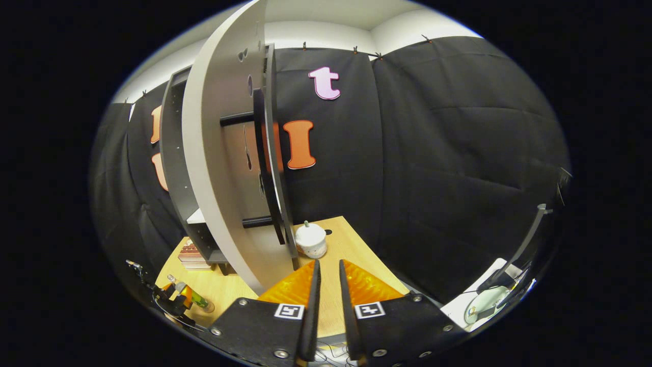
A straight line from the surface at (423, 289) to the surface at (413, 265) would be 4.6 inches long.
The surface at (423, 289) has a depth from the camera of 14.4 inches.
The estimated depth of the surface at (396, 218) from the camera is 18.2 inches.
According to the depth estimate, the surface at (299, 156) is 16.1 inches from the camera.
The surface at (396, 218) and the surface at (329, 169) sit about 10.3 inches from each other.
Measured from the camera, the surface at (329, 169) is 17.4 inches away.
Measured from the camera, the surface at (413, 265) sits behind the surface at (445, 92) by 7.0 inches.
